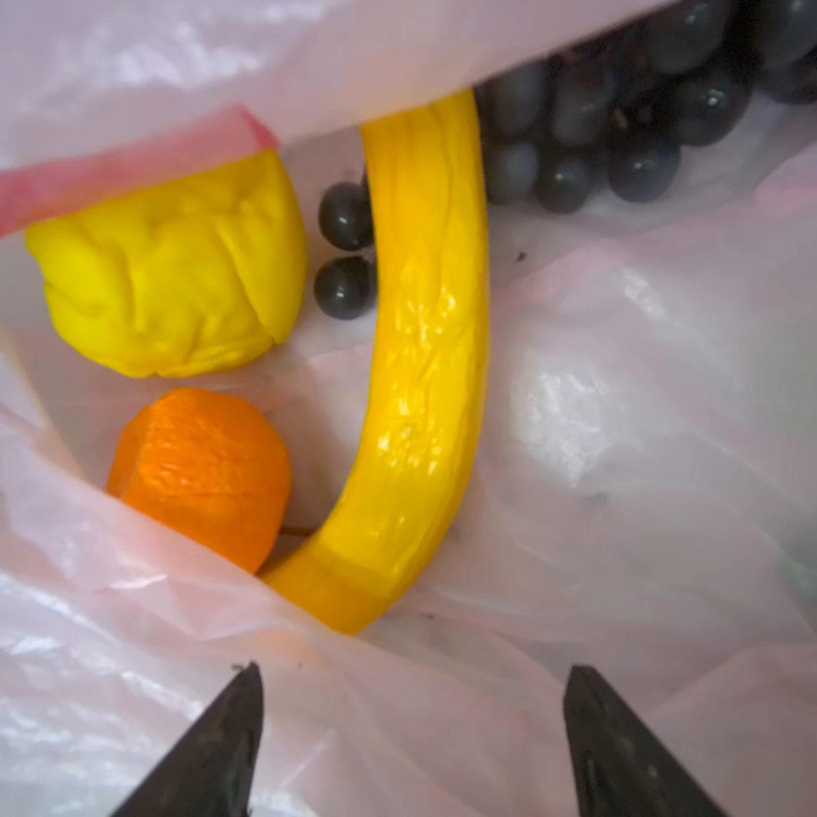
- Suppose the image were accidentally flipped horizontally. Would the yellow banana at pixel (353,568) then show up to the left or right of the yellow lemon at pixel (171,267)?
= left
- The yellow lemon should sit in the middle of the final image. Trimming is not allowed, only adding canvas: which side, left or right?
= left
